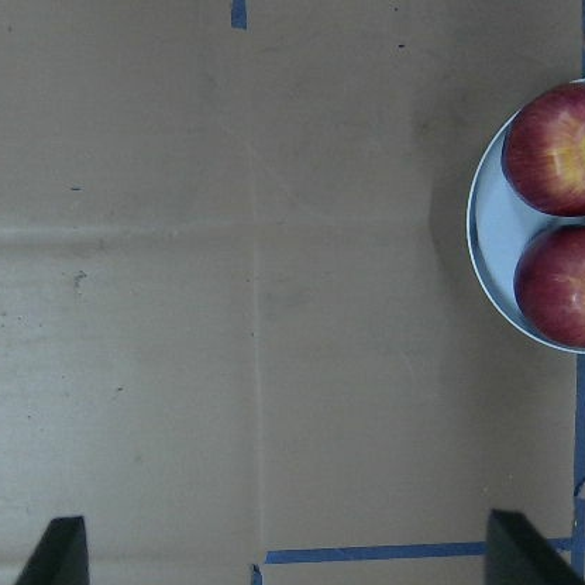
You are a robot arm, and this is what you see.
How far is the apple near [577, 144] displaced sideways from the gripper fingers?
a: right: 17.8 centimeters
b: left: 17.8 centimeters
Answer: a: right: 17.8 centimeters
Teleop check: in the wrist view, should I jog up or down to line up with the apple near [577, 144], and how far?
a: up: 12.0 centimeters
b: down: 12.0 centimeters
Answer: a: up: 12.0 centimeters
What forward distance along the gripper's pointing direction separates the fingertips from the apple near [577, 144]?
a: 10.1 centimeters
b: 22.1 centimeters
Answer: b: 22.1 centimeters
